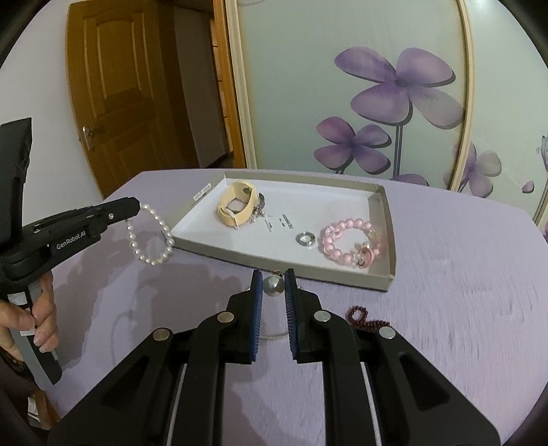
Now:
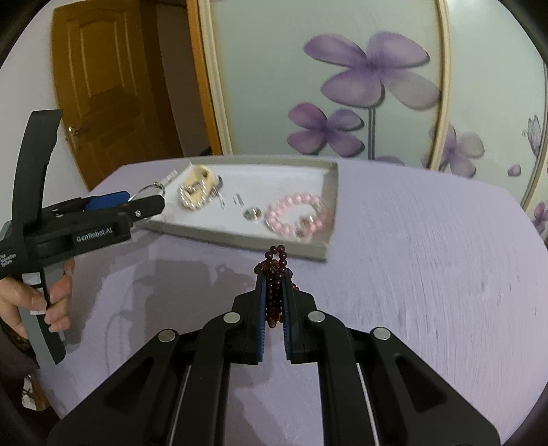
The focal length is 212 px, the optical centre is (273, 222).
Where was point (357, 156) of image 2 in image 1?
[383, 174]
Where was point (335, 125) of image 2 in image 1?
[363, 140]
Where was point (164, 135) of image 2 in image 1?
[180, 141]
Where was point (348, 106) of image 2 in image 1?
[376, 122]
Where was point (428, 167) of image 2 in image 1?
[450, 186]
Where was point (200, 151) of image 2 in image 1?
[214, 159]
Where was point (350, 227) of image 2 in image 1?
[402, 254]
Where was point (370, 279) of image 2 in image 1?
[425, 306]
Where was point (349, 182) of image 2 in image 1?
[392, 206]
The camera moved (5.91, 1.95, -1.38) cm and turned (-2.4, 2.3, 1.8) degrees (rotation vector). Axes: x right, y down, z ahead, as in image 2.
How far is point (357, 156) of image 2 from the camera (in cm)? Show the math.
In image 1: (383, 174)
Lens distortion: too large to triangulate
Estimated depth ≈ 70.8 cm
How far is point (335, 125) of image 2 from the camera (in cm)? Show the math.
In image 1: (363, 140)
Lens distortion: too large to triangulate
Estimated depth ≈ 65.2 cm
